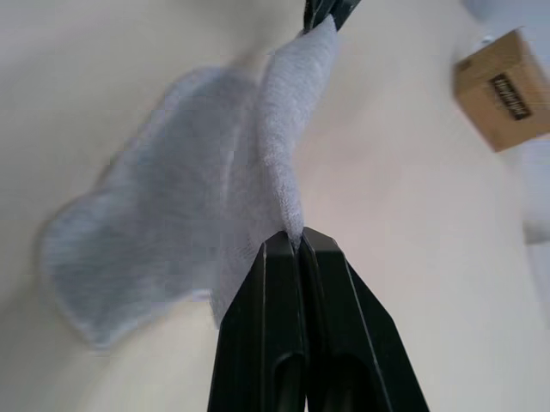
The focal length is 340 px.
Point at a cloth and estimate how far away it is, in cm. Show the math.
Location: (176, 221)
Endpoints: (83, 334), (335, 53)
Size in the image = √((335 - 83)² + (334 - 53)²) = 377 px
Actual size ≈ 17.6 cm
Distance from the camera = focal length · actual size / size in the image = 340 · 17.6 / 377 = 15.9 cm
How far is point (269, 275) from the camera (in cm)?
6.8
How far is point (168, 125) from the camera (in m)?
0.18
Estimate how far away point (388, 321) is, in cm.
6.2
